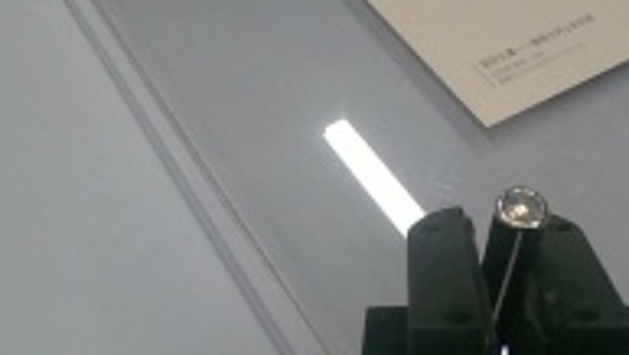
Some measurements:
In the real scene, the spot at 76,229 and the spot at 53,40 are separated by 6.2 centimeters, point to point.
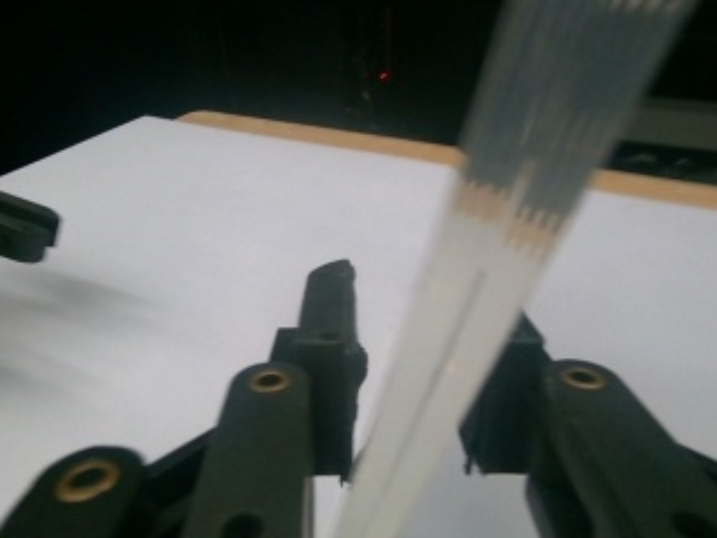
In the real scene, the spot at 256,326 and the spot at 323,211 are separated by 16.2 centimeters, point to point.
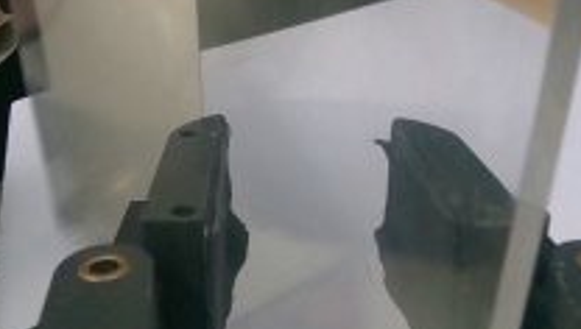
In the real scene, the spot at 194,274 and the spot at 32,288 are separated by 33.4 centimeters, point to point.
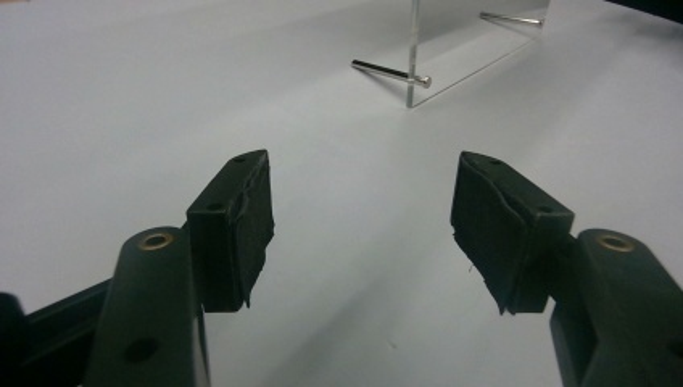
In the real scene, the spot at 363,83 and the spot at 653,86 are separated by 28.2 centimeters, point to point.
